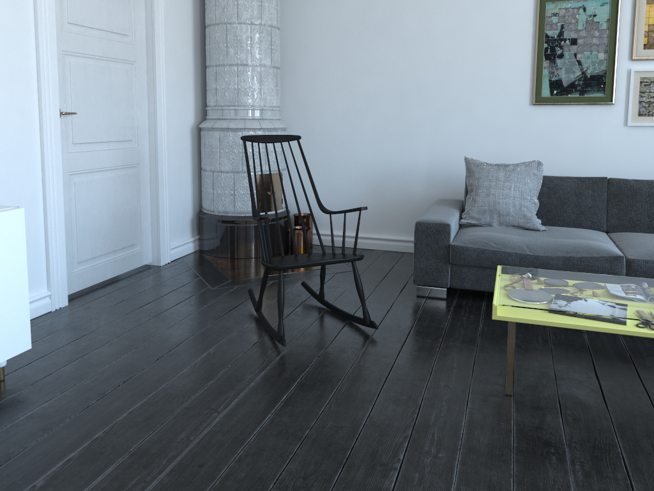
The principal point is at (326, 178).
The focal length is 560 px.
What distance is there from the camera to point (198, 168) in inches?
185

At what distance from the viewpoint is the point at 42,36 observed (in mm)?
3068

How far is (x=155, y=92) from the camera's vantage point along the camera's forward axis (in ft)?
13.3

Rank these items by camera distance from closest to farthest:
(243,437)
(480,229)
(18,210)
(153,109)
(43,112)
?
1. (243,437)
2. (18,210)
3. (43,112)
4. (480,229)
5. (153,109)

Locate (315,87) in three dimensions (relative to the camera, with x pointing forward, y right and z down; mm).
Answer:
(4796, -95, -776)

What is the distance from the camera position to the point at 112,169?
148 inches

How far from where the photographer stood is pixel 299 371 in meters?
2.48

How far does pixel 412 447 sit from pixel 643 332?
3.06 ft

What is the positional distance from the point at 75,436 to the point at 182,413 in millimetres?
370

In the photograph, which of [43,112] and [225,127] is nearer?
[43,112]

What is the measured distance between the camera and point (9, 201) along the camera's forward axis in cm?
294

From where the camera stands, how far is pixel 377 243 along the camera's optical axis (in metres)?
4.74

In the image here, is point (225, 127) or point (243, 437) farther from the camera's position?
point (225, 127)

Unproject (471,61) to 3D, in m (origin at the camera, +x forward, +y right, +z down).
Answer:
(4.37, 1.12, -0.91)

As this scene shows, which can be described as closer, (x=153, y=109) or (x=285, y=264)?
(x=285, y=264)

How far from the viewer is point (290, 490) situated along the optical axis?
169 cm

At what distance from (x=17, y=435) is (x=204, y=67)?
330cm

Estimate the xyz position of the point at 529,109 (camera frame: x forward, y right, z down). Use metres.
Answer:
(4.27, 1.54, -0.52)

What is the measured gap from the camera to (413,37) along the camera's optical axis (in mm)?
4494

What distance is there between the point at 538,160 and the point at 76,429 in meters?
3.55

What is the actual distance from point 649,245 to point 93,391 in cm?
303

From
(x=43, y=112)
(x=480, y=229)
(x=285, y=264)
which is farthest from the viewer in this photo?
(x=480, y=229)

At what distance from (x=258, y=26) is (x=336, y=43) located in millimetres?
704
